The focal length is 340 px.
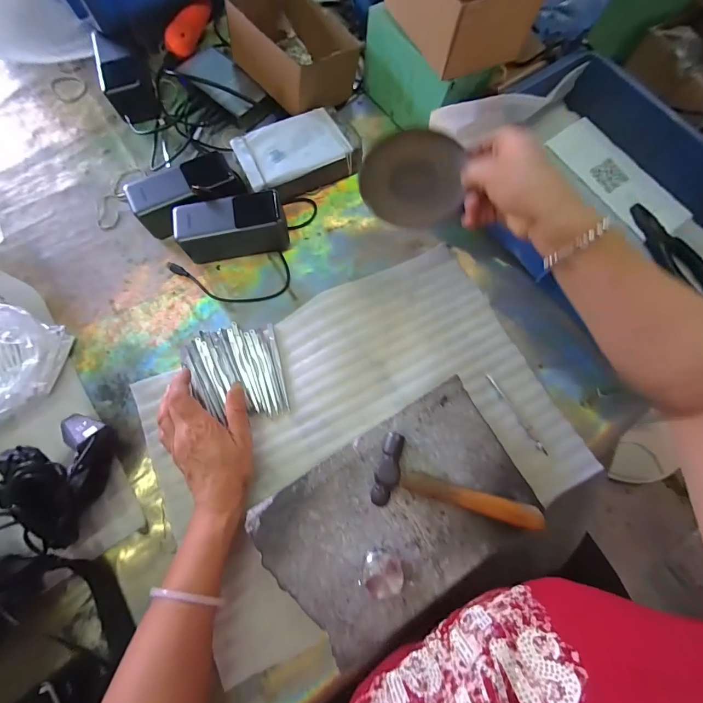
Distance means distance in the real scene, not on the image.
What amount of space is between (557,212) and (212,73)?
51.5 cm

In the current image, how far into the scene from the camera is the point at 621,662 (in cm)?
19.4

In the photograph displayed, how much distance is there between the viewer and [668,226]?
480 mm

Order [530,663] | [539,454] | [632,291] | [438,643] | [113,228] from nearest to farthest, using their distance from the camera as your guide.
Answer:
[530,663], [438,643], [632,291], [539,454], [113,228]

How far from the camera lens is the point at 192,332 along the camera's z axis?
421mm

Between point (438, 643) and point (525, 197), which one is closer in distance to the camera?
point (438, 643)

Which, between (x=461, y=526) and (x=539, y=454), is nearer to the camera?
(x=461, y=526)

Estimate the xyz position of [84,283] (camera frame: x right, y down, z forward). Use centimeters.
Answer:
(-34.2, -8.7, 43.5)

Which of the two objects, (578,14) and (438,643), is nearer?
(438,643)

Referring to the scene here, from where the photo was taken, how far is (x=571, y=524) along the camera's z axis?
43.6 centimetres

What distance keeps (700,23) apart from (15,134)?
3.455ft

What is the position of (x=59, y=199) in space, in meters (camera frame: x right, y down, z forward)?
(-0.406, -0.212, 0.473)

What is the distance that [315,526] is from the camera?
31.2 cm

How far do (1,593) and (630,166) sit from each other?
2.850ft

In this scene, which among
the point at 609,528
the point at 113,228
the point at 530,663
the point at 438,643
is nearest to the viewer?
the point at 530,663

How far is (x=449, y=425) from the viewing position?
0.34 metres

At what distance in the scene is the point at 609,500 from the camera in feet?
3.04

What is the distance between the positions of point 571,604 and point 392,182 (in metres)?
0.40

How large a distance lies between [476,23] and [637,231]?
0.34 metres

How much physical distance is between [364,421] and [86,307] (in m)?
0.38

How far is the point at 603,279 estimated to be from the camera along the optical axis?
289mm

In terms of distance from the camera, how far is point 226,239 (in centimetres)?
42.7

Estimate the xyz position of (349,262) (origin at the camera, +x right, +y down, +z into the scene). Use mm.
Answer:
(-3, -118, 452)
